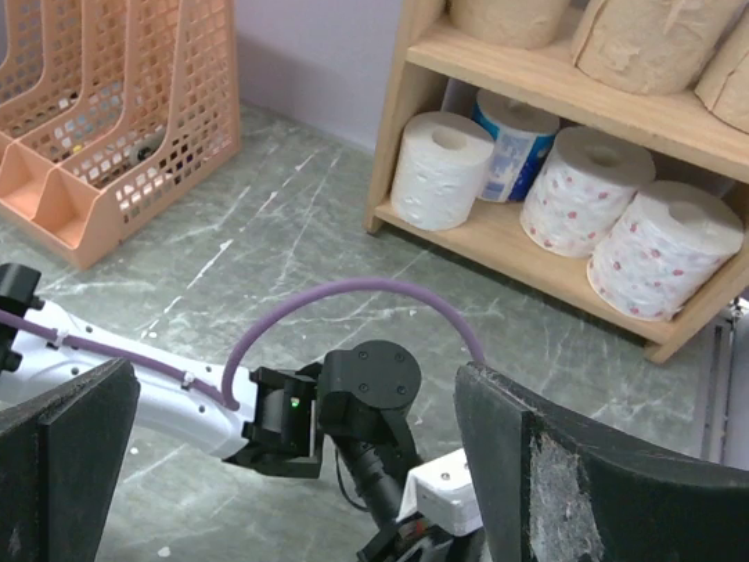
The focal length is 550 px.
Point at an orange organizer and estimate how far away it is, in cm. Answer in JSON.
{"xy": [107, 111], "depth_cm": 85.4}
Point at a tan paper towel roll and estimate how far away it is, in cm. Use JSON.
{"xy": [723, 90], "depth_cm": 47.7}
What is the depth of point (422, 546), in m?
0.367
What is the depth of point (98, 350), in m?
0.369
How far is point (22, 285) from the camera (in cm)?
36.7
